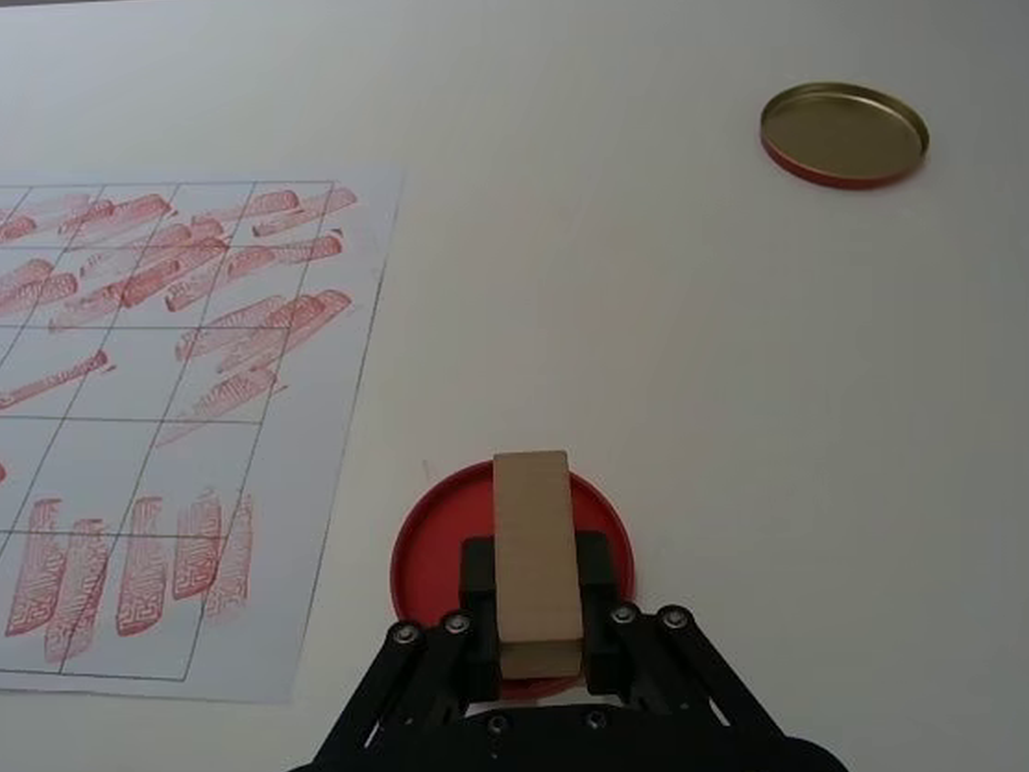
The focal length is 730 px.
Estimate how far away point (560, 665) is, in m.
0.15
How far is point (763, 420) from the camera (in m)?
0.23
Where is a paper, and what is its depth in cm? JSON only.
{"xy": [145, 348], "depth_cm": 25.4}
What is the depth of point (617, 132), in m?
0.32
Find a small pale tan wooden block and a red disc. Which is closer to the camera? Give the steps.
Small pale tan wooden block: pixel (540, 612), depth ~ 15.1 cm
Red disc: pixel (453, 510), depth ~ 20.7 cm
Depths: 15.1 < 20.7
Answer: small pale tan wooden block
